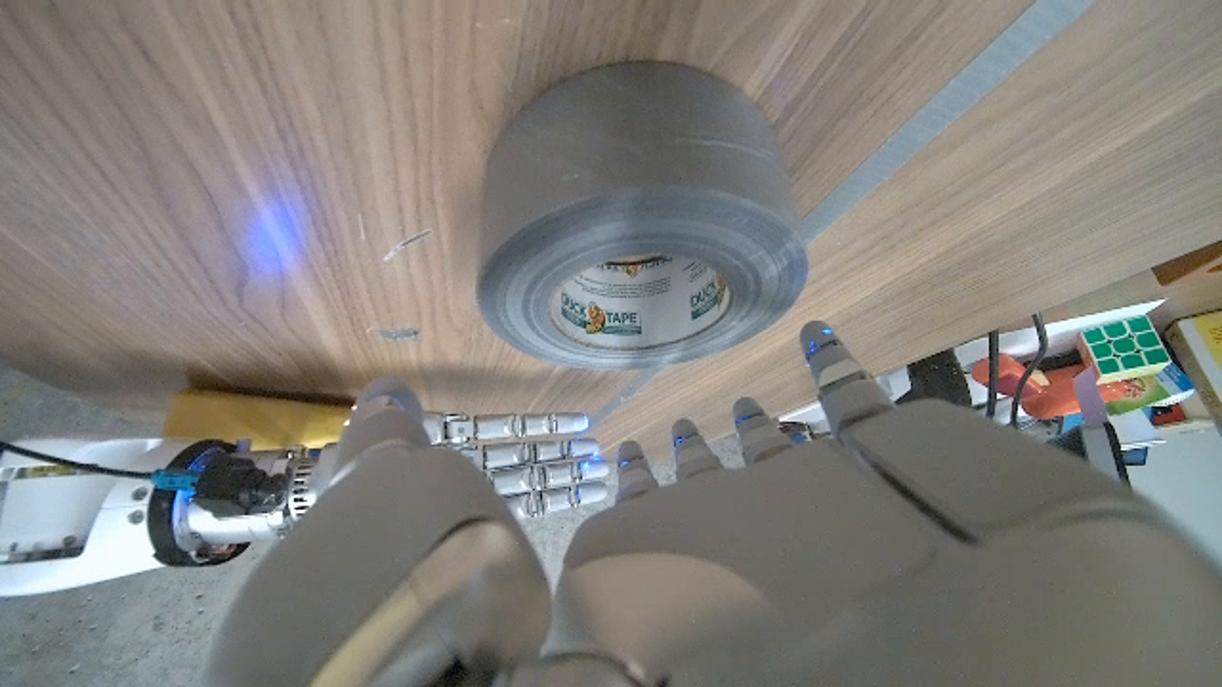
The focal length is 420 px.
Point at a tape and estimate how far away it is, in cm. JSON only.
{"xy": [634, 237], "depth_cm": 14.2}
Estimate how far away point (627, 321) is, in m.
0.227
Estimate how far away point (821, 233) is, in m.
0.229
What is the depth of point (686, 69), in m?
0.142
